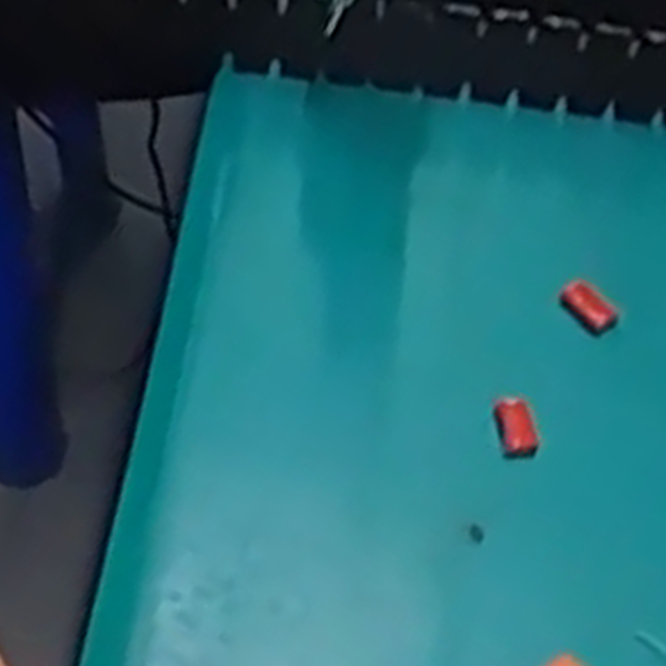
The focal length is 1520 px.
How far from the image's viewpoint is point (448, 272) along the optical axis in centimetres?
46.1

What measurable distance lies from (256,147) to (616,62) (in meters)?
0.113

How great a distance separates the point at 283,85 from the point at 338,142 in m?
0.025

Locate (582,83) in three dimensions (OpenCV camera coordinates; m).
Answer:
(0.076, -0.077, 0.490)

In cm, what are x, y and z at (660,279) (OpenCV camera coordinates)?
(9.4, -1.5, 45.5)

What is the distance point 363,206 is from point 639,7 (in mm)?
104

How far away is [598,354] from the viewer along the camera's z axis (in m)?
0.438

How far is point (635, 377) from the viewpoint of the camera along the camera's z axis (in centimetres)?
43.4

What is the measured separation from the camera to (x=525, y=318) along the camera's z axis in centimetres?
44.5

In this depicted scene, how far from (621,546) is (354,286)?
11.6 centimetres

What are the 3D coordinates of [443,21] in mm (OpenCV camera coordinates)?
(32, -93, 473)

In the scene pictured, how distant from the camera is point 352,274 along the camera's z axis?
1.537 ft

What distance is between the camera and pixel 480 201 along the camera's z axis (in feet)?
1.566

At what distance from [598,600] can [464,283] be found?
0.362 ft

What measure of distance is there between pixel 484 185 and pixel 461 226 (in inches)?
0.69

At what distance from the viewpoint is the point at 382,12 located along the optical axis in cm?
47.5

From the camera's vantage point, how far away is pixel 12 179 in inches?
44.27

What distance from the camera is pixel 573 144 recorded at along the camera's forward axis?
0.489m
